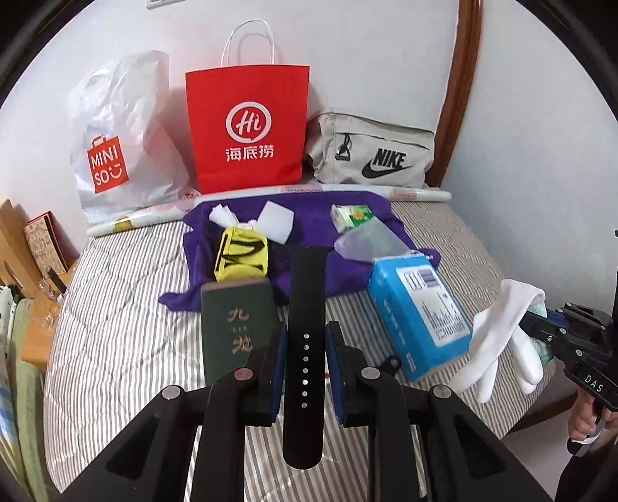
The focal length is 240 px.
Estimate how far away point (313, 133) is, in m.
0.480
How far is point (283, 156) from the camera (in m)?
0.450
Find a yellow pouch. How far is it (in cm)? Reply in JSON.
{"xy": [243, 250], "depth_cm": 33.2}
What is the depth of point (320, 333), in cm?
12.3
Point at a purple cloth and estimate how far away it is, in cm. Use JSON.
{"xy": [314, 229], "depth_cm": 41.4}
